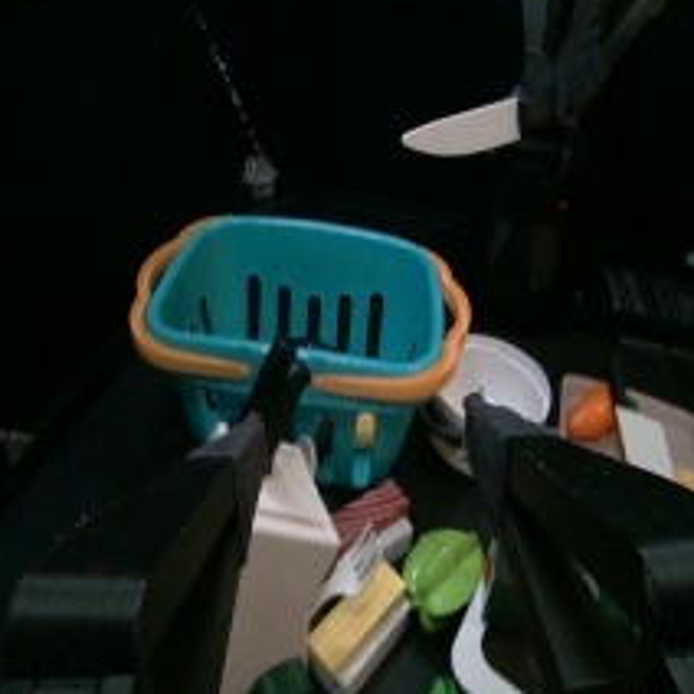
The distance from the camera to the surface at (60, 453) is 45.1 cm.
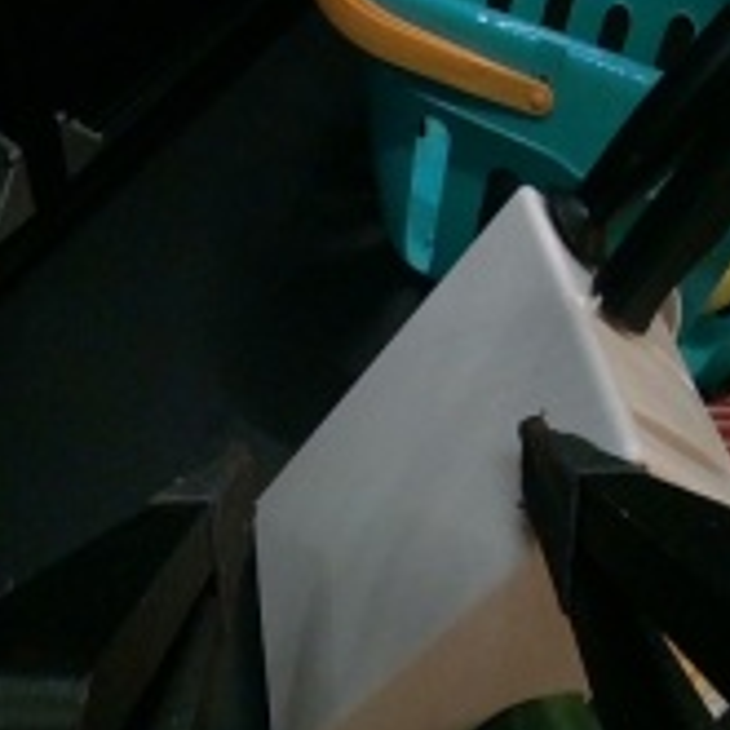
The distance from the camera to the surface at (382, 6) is 25.0 cm.
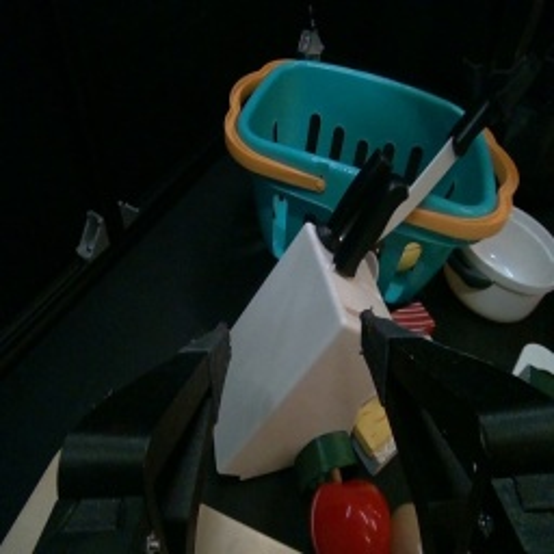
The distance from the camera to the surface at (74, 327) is 31.2 cm.
